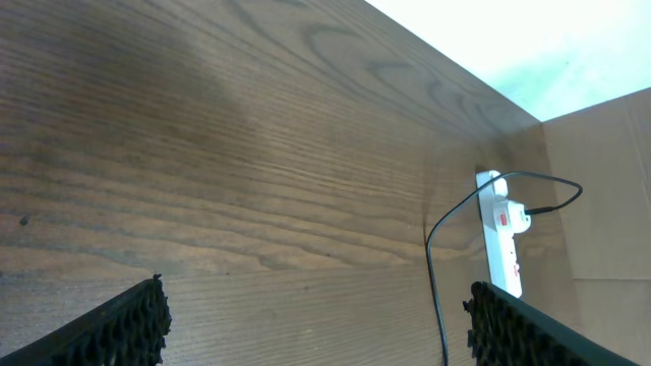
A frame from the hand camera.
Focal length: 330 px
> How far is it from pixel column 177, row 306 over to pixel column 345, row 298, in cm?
I get 15.6 centimetres.
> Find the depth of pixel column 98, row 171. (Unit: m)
About 0.208 metres from the camera.
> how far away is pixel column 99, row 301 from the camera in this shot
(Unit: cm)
It's 19.6 centimetres away.
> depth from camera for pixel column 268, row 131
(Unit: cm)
30.0 centimetres, roughly.
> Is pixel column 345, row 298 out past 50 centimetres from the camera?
Nope
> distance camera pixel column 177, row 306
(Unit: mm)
I'd estimate 223 millimetres.
